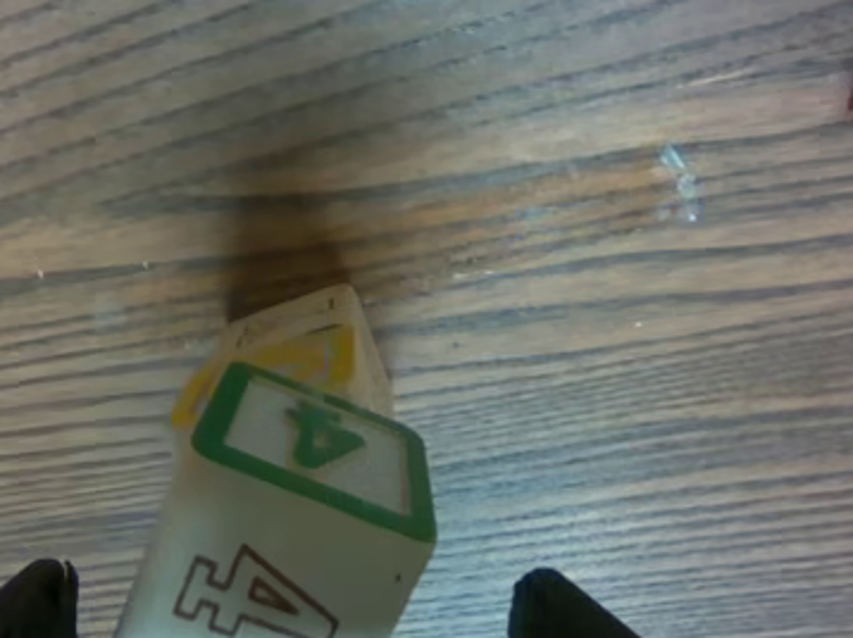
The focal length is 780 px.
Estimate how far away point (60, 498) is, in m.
0.19
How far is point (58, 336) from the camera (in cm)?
17.6
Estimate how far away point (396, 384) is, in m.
0.17
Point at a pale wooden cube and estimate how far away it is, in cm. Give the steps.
Pixel: (294, 536)
Endpoints: (162, 508), (405, 599)
Apparent size = √((405 − 162)² + (599 − 508)²) = 259 px
Real size ≈ 2.8 cm
Depth = focal length × real size / apparent size = 780 × 2.8 / 259 = 8.4 cm
